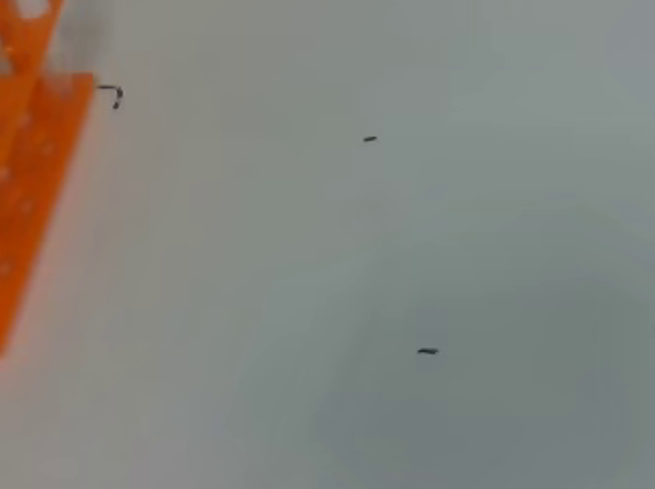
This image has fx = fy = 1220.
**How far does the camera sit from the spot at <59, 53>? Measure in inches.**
23.4

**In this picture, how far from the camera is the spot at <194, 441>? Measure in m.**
0.452

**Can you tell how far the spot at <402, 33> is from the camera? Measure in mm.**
605

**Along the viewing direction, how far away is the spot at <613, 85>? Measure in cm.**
56.3

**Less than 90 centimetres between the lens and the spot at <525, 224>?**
Yep.

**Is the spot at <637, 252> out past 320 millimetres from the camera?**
Yep.

